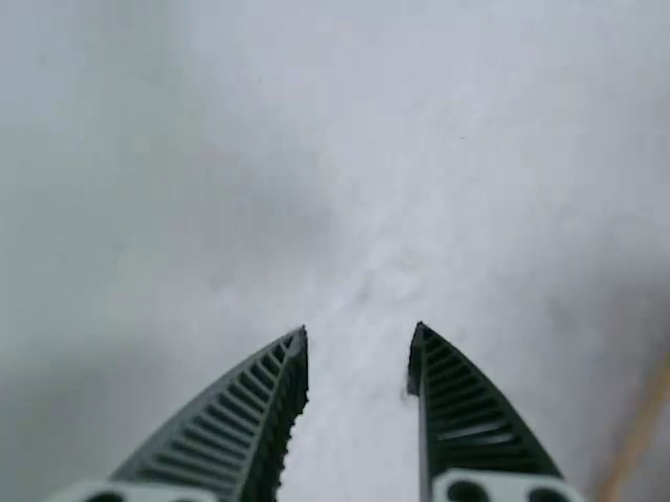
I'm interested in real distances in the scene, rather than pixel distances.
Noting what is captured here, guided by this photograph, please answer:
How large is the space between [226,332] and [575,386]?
132mm

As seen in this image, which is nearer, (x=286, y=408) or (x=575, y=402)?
(x=286, y=408)

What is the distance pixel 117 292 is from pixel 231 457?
0.116 metres

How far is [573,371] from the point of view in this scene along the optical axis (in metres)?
0.178

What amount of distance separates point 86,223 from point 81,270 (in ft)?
0.060

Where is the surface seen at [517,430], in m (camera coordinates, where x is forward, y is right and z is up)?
(0.089, 0.034, -0.033)

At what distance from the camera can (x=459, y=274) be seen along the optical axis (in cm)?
18.3

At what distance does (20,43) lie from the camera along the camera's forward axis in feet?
0.631

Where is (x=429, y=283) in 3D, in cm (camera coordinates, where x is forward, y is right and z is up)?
(18.2, 3.6, -1.2)

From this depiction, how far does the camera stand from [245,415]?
96mm

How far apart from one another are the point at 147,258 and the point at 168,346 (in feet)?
0.113

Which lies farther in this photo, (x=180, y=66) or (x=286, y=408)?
(x=180, y=66)

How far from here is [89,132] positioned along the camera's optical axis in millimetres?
187

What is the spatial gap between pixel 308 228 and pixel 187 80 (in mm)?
78

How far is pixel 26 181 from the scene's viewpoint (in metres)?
0.184

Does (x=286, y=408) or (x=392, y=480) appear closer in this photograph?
(x=286, y=408)

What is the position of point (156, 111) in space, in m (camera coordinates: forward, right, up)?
(0.189, -0.071, 0.056)

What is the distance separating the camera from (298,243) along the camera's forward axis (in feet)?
0.600

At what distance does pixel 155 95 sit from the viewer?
0.190 m

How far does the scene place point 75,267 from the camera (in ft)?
0.590

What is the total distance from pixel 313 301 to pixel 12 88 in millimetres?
148
